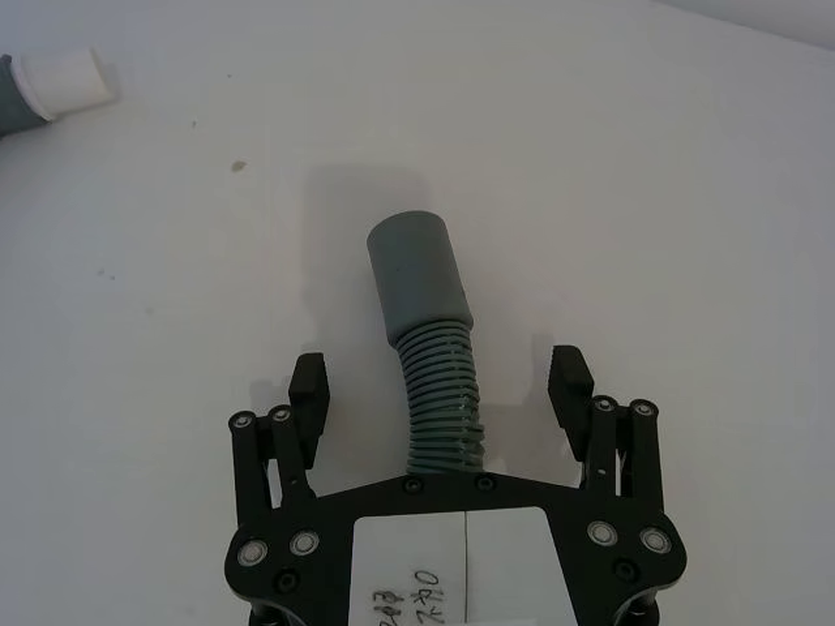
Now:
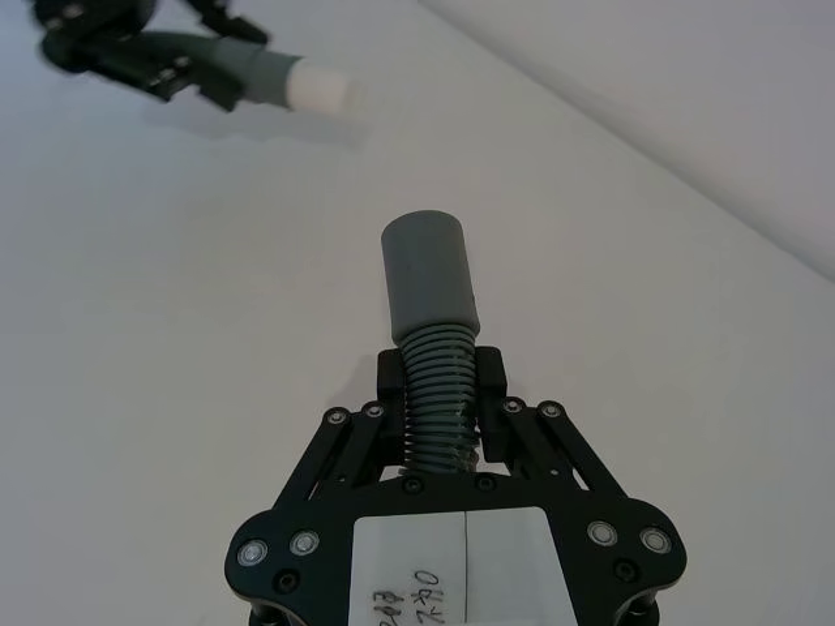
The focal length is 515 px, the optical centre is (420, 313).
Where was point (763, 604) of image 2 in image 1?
[794, 458]
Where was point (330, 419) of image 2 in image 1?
on the gripper
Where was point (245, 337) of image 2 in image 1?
[2, 356]
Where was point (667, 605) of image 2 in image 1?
[684, 507]
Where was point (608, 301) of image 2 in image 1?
[499, 144]
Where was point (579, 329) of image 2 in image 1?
[472, 191]
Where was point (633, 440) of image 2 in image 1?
[582, 311]
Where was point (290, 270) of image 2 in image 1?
[45, 240]
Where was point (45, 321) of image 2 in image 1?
out of view
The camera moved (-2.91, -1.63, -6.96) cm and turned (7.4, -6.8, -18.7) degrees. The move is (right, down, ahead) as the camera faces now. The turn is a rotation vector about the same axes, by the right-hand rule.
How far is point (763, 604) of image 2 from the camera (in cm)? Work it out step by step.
In image 1: (794, 458)
Lens distortion: small
Corrected for the turn = (794, 458) rotated by (-7.4, 6.8, 18.7) degrees = (833, 696)
Shift in y = 696 - 604 = 92 px
Pixels from centre = 696 - 313 = 383 px
Depth = (focal length · move down - pixels from centre · move ahead) / shift = (515 · (-1.63) - 383 · (-6.96)) / 92 = (-839.45 - (-2665.68)) / 92 = 1826.23 / 92 = 19.9 cm
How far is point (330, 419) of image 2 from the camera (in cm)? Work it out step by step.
In image 1: it moves with the camera, so can't triangulate
Depth by eye ≈ 14.7 cm
